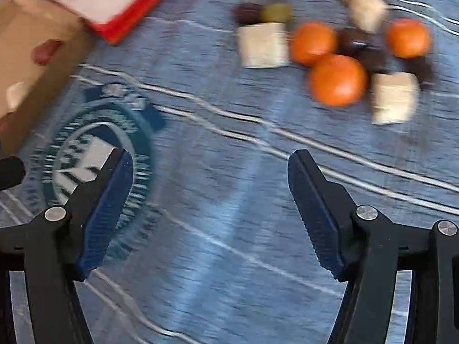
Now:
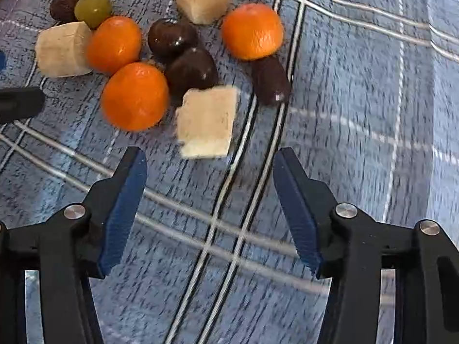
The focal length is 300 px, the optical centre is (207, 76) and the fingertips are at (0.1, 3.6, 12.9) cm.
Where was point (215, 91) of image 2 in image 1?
[397, 75]
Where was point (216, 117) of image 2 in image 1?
[402, 94]
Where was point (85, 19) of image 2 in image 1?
[279, 21]
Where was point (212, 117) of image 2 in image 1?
[399, 93]
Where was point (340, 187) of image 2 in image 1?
out of view
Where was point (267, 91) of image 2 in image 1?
[421, 79]
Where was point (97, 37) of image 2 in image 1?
[303, 34]
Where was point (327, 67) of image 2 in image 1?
[452, 64]
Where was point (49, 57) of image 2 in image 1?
[254, 49]
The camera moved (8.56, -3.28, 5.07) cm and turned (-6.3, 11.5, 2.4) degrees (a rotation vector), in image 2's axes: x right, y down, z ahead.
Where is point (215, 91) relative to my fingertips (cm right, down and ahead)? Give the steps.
In image 1: (397, 75)
Lens distortion: too large to triangulate
Depth ≈ 13.9 cm
Right of the camera = (x − centre x) × depth ÷ focal length = (215 − 207) × 13.9 ÷ 300 = 0.4 cm
Down from the camera = (y − centre y) × depth ÷ focal length = (91 − 76) × 13.9 ÷ 300 = 0.7 cm
From the fingertips = (right, down, depth) − fingertips = (0.4, 0.7, 13.9) − (0.1, 3.6, 12.9) = (0.3, -2.9, 1.0) cm
If I closed now, would that point be between the fingertips? no
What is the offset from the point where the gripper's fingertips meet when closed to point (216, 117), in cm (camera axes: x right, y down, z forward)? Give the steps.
In image 1: (402, 94)
Lens distortion: too large to triangulate
Depth ≈ 13.0 cm
Right of the camera = (x − centre x) × depth ÷ focal length = (216 − 207) × 13.0 ÷ 300 = 0.4 cm
Down from the camera = (y − centre y) × depth ÷ focal length = (117 − 76) × 13.0 ÷ 300 = 1.8 cm
From the fingertips = (right, down, depth) − fingertips = (0.4, 1.8, 13.0) − (0.1, 3.6, 12.9) = (0.3, -1.8, 0.1) cm
If I closed now, would that point be between the fingertips? no
